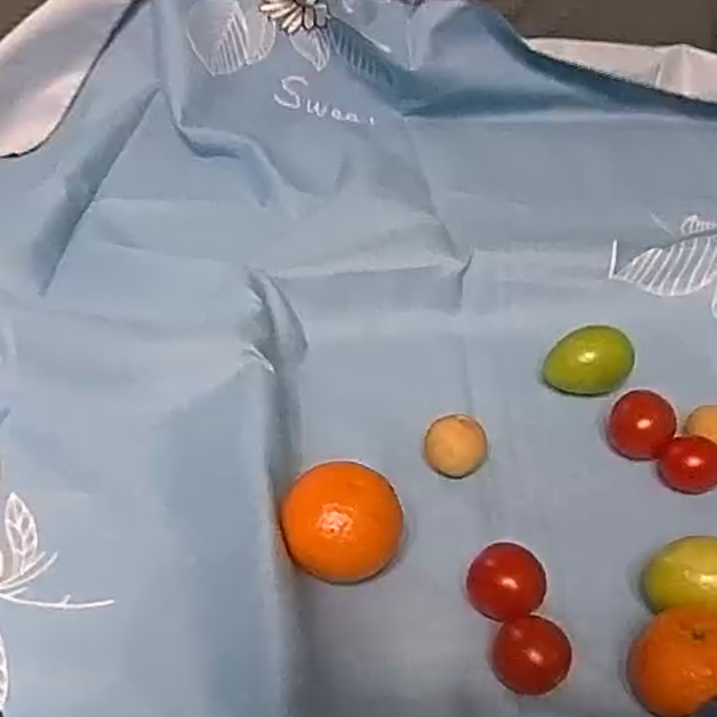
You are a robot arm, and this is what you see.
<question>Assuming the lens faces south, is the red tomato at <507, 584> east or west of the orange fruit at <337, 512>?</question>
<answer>west</answer>
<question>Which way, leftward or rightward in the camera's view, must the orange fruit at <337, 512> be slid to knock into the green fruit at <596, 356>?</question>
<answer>rightward</answer>
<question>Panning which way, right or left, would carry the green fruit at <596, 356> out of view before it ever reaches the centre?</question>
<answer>left</answer>
